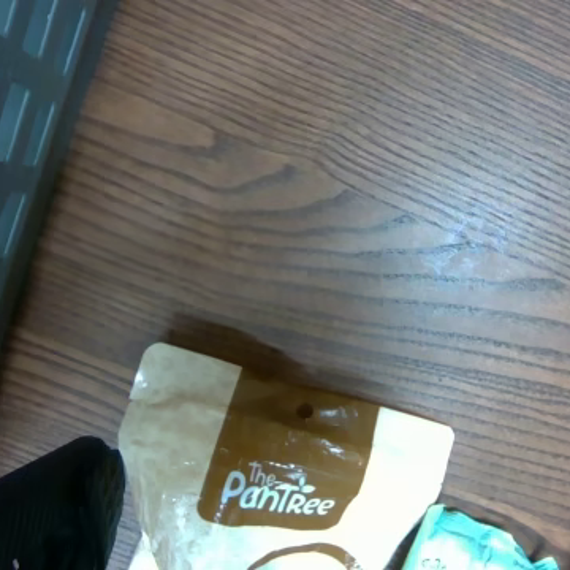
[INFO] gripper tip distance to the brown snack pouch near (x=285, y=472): 5.7 inches
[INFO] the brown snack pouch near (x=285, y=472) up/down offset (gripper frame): down by 4.0 inches
